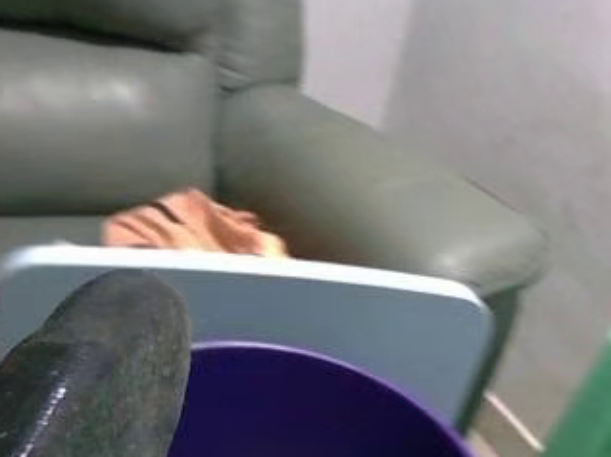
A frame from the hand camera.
[request] What's the camera depth reading for the spot at 515,223?
(A) 90.1 cm (B) 29.4 cm (C) 51.5 cm (D) 16.8 cm
[reply] A
[request] Say the depth of the spot at 129,331.
(A) 8.3 cm (B) 13.0 cm
[reply] A
[request] Say whether the spot at 83,229 sits closer to the lens than the spot at 596,429 does.
(A) No (B) Yes
[reply] A
[request] hey which is further back, the spot at 47,81 or the spot at 339,363
(A) the spot at 339,363 (B) the spot at 47,81
[reply] B
